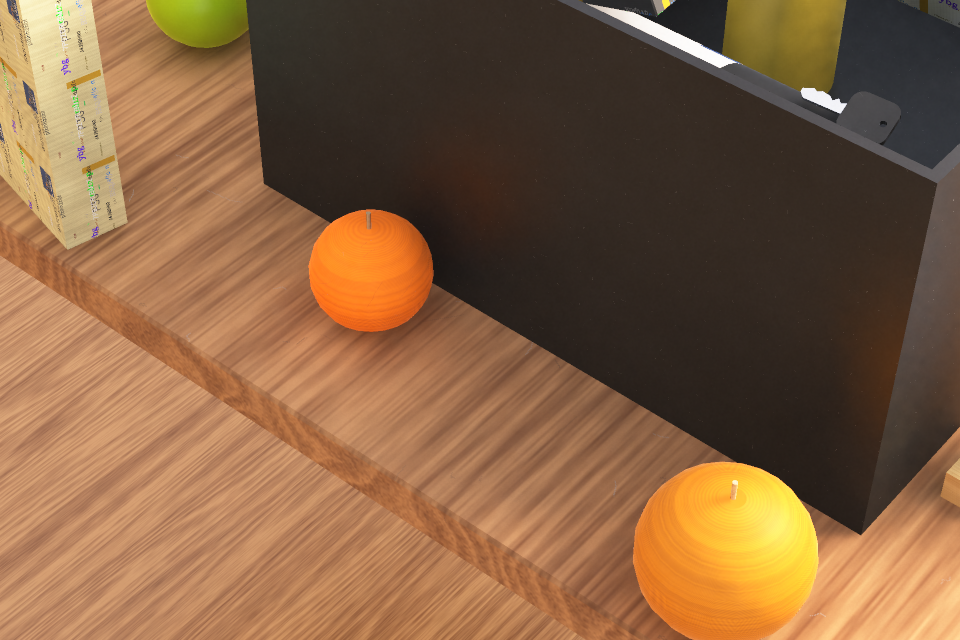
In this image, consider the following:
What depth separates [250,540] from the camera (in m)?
1.796

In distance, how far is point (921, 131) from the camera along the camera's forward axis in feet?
3.775

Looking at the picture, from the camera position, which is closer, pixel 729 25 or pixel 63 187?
pixel 63 187

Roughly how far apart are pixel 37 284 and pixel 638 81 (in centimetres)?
129.2

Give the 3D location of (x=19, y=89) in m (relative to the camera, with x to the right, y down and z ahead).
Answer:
(-0.241, -0.120, 1.024)

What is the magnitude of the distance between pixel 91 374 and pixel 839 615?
118.5cm

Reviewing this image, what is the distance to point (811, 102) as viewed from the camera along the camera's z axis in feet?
3.346

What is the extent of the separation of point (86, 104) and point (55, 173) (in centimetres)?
4.2

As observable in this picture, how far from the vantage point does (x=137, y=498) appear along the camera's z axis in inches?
72.13

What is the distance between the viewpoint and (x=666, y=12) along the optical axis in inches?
48.63

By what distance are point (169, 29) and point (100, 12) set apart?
7.7 centimetres

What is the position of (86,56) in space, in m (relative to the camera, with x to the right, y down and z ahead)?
(-0.203, -0.136, 1.008)

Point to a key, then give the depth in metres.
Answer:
(859, 113), 1.010 metres

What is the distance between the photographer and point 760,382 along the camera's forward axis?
923 millimetres

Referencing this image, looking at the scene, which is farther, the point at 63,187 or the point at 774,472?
the point at 63,187

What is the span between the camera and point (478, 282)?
1.032 meters

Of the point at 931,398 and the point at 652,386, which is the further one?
the point at 652,386

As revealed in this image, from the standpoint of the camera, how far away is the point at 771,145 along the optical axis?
32.76 inches
